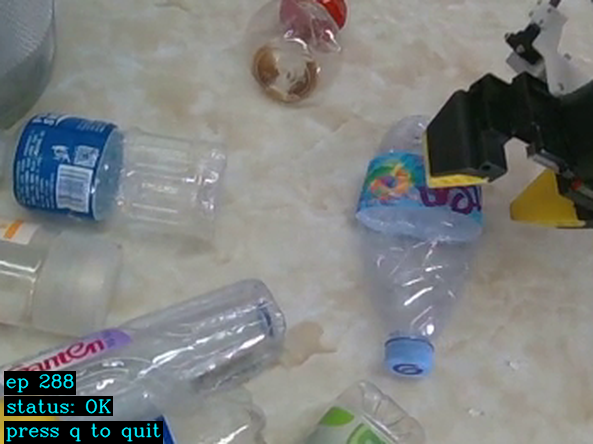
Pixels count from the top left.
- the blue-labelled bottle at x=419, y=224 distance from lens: 48.4 cm
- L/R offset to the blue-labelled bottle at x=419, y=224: 1.7 cm to the right
